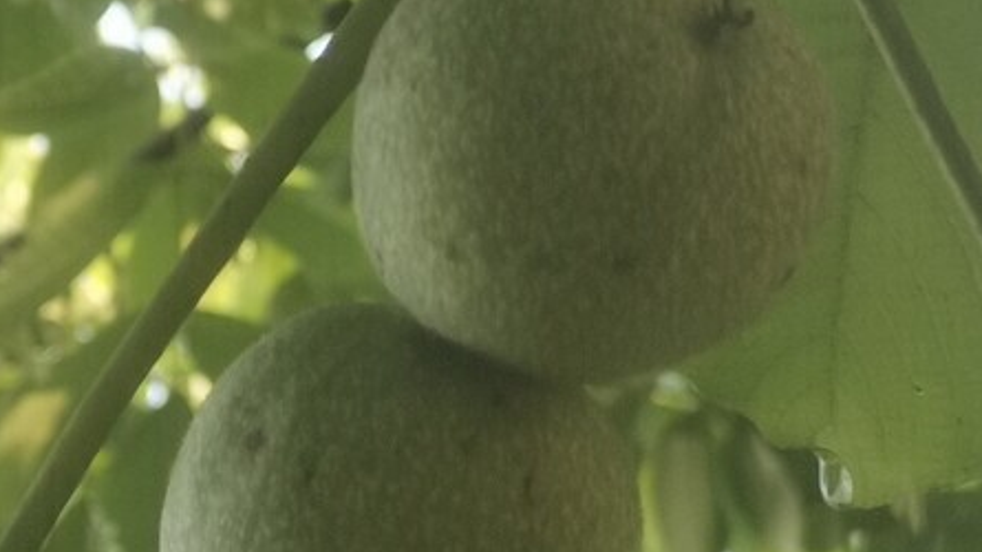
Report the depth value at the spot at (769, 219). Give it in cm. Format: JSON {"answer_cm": 25.8}
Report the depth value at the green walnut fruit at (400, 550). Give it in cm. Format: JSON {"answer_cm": 26.3}
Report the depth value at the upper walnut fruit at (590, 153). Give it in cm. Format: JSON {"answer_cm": 25.2}
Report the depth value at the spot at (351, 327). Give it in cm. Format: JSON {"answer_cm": 27.9}
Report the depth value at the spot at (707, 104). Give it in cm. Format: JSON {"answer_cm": 25.5}
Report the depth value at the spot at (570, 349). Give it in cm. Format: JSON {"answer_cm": 25.8}
